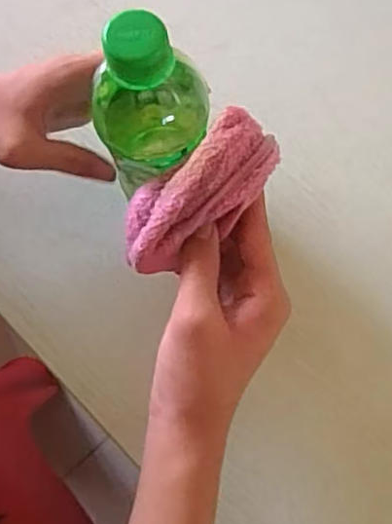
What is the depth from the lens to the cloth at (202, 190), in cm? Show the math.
Opposite edges: (128, 263), (268, 133)
True span across the view: about 10.4 cm
Span in pixels = sqrt((268 - 128)^2 + (263 - 133)^2) = 191 px
Focal length: about 620 px
Distance = focal length * true span / span in pixels = 620 * 10.4 / 191 = 33.8 cm
